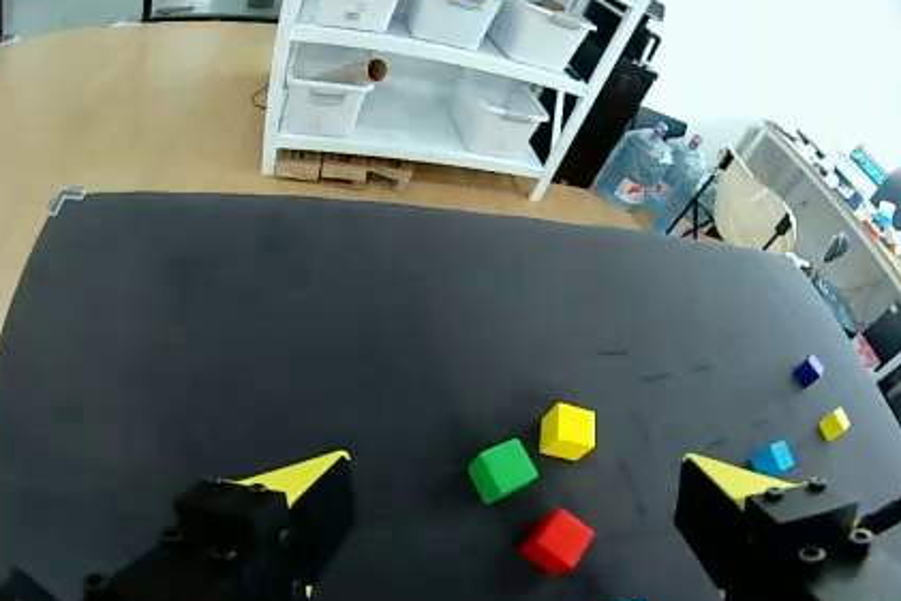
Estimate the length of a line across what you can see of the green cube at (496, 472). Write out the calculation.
Physical size ≈ 3.9 cm
Edge pixels: (475, 483), (529, 456)
Apparent size = √((529 - 475)² + (483 - 456)²) = 60 px
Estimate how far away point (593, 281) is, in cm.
47.6
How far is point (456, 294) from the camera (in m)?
0.387
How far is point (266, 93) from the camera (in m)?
1.706
